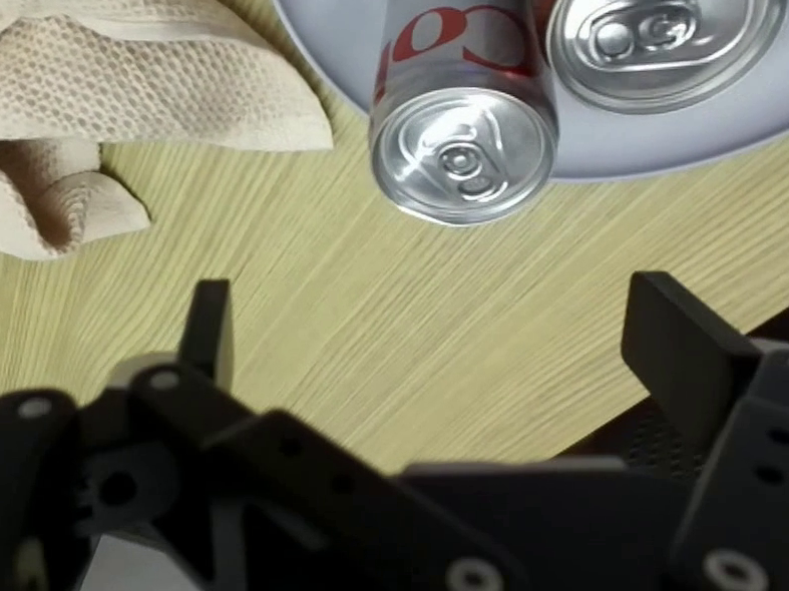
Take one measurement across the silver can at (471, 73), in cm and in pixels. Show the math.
Physical size: about 4.8 cm
Edge pixels: (377, 73), (540, 73)
Size in the image = 540 - 377 = 163 px
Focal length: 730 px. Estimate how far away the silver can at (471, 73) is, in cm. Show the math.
Distance from the camera = focal length * physical size / size in the image = 730 * 4.8 / 163 = 21.5 cm
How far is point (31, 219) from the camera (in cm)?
35.1
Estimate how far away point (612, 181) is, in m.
0.34
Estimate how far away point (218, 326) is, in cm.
13.4
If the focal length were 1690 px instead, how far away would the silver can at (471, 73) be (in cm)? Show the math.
Distance from the camera = focal length * physical size / size in the image = 1690 * 4.8 / 163 = 49.8 cm
